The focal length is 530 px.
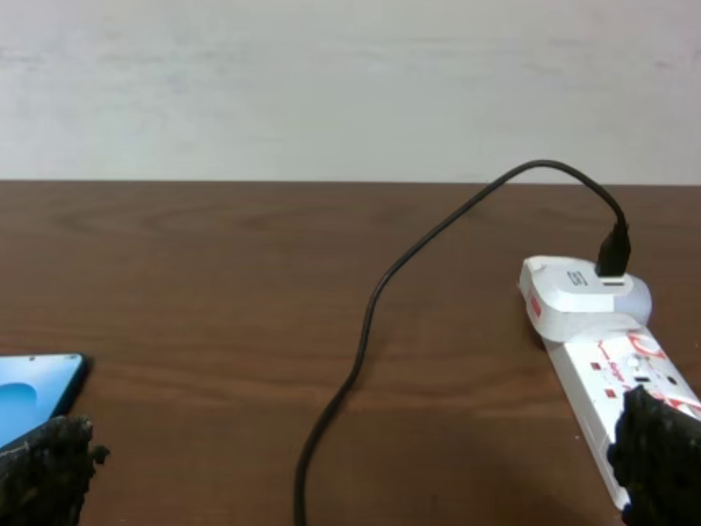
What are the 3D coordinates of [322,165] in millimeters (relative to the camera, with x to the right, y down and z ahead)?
(-32, -111, 604)

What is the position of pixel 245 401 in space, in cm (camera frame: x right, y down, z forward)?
(-6.5, 8.6, 32.6)

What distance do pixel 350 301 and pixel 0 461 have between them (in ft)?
1.141

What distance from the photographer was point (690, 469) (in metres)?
0.073

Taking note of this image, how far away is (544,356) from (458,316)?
6.8 centimetres

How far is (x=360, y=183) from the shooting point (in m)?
0.614

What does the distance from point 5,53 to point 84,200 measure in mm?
175

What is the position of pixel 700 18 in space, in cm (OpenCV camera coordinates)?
(33.1, -23.2, 50.9)

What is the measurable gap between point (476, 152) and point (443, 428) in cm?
36.4

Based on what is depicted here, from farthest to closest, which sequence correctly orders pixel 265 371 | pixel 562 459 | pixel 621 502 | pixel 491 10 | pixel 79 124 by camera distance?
pixel 79 124, pixel 491 10, pixel 265 371, pixel 562 459, pixel 621 502

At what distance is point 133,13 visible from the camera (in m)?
0.530

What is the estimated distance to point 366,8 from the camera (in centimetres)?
51.7

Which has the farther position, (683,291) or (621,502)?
(683,291)

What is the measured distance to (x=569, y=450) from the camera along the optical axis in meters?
0.295

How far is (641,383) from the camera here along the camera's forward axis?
299 millimetres

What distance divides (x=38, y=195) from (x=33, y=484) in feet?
2.012

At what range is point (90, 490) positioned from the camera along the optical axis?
27.2 cm

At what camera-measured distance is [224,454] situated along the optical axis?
29.2 cm

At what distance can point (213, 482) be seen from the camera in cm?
27.7

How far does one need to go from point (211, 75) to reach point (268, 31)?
0.078m

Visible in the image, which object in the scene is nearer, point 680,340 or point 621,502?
point 621,502

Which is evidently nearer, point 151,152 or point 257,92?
point 257,92

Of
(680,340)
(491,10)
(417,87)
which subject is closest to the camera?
(680,340)
